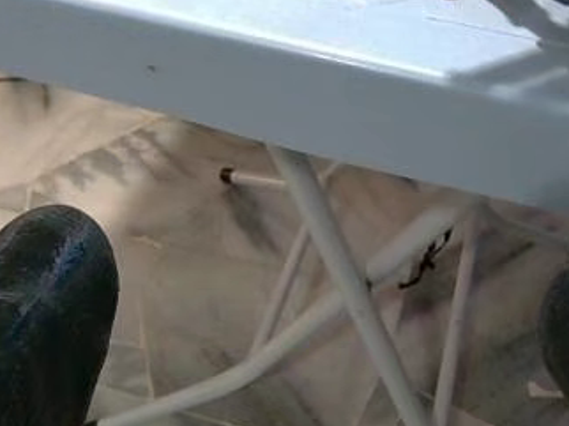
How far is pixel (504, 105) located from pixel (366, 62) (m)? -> 0.044
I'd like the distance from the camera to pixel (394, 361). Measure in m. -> 0.692
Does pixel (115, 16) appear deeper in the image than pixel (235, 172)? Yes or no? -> no
